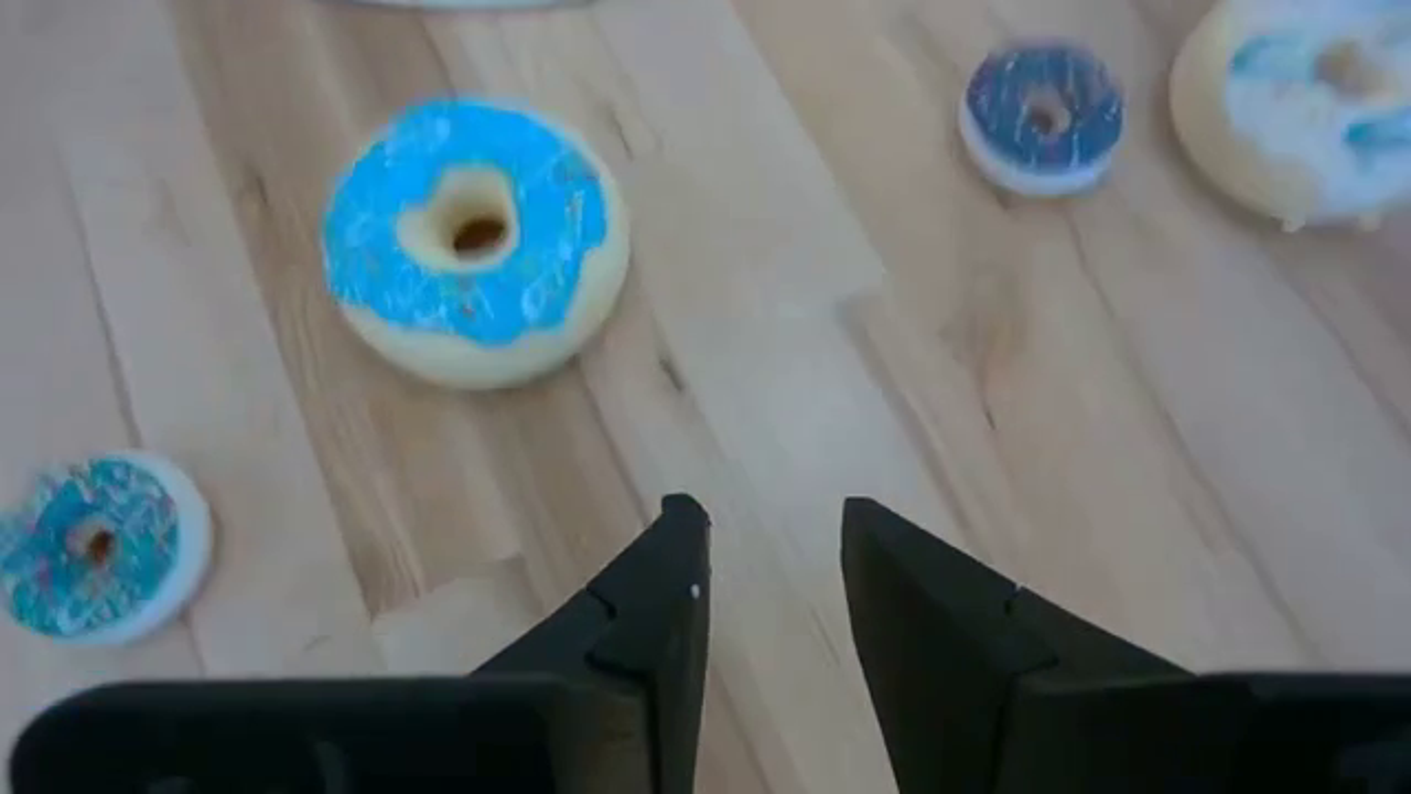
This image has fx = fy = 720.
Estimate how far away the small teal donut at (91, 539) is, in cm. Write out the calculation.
Physical span ~ 4.2 cm
Edges: (65, 470), (112, 624)
Span in pixels = sqrt((112 - 65)**2 + (624 - 470)**2) = 161 px
Distance from the camera = focal length * physical span / span in pixels = 720 * 4.2 / 161 = 18.8 cm
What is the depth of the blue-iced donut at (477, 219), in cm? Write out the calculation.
Physical span ~ 7.7 cm
Edges: (380, 350), (577, 136)
Span in pixels = sqrt((577 - 380)**2 + (350 - 136)**2) = 291 px
Distance from the camera = focal length * physical span / span in pixels = 720 * 7.7 / 291 = 19.1 cm
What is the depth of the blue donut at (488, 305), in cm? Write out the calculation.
Physical span ~ 6.9 cm
Edges: (342, 177), (583, 264)
Span in pixels = sqrt((583 - 342)**2 + (264 - 177)**2) = 256 px
Distance from the camera = focal length * physical span / span in pixels = 720 * 6.9 / 256 = 19.4 cm
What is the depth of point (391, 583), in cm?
19.3
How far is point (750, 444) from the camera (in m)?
0.204
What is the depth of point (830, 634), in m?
0.191
